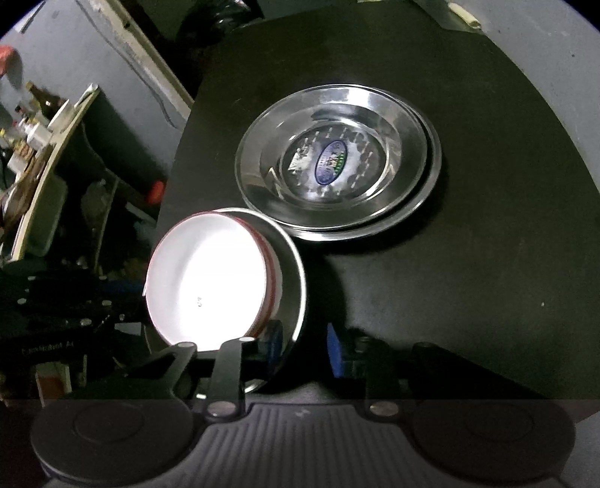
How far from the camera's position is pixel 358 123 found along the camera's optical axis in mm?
229

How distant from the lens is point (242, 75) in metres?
0.342

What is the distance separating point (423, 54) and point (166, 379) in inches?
16.39

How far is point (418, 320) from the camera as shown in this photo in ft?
0.577

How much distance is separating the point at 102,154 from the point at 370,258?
1297 mm

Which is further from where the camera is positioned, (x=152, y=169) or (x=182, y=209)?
(x=152, y=169)

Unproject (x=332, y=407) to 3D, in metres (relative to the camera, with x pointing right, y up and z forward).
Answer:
(0.006, -0.032, 0.055)

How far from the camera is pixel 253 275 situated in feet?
0.473

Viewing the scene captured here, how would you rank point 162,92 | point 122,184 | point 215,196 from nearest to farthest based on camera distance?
point 215,196
point 162,92
point 122,184

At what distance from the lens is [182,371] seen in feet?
0.224

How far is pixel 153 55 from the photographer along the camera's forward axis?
25.32 inches

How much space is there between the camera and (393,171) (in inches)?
7.87

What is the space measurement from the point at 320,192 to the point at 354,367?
15.9 centimetres

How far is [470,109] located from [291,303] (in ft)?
0.885

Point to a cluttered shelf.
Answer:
(38,150)

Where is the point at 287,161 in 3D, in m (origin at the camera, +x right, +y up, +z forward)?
(-0.015, 0.090, 0.240)

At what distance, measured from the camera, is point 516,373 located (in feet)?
0.460

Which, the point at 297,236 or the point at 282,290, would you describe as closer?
the point at 282,290
